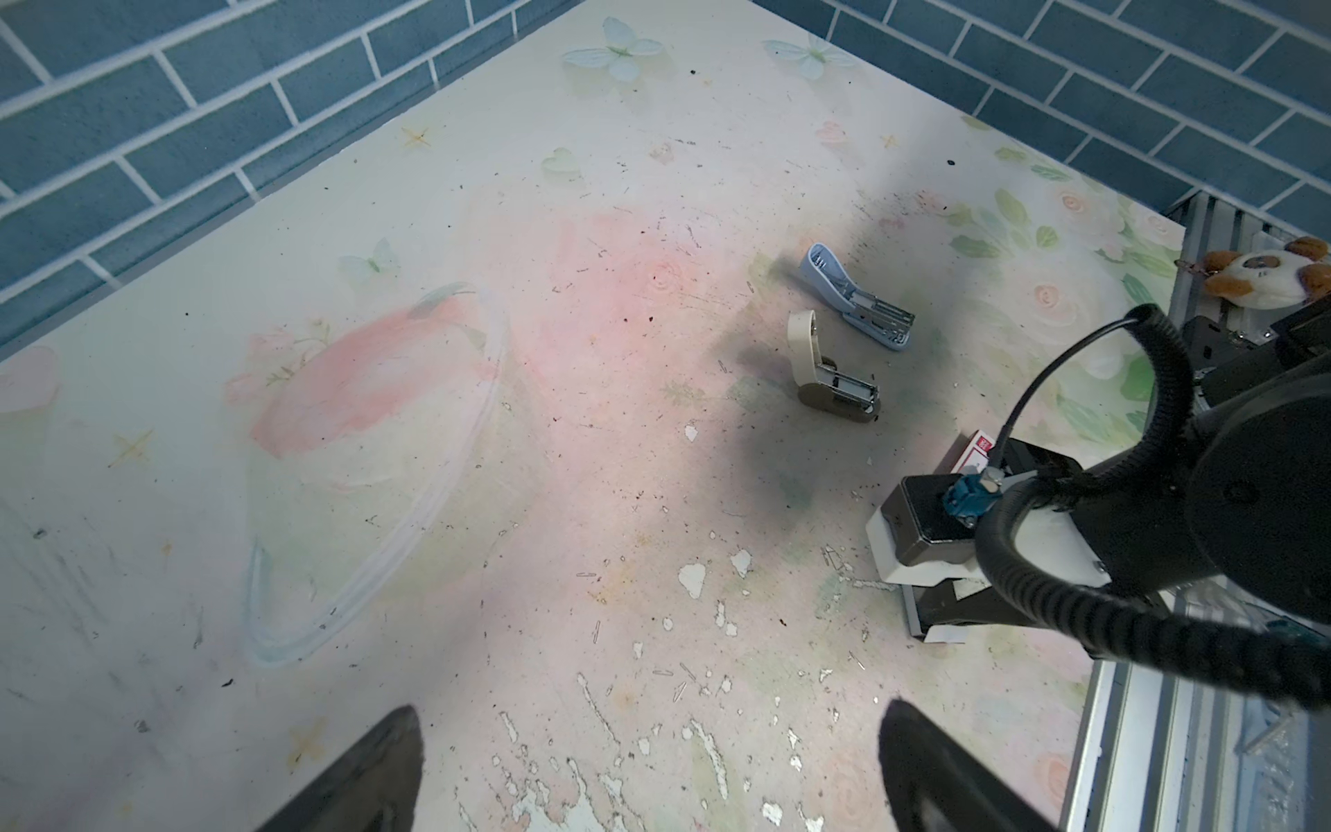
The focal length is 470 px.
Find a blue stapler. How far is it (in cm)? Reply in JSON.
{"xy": [884, 322], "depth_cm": 38.8}
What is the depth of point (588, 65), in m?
0.510
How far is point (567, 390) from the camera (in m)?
0.351
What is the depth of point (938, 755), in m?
0.075
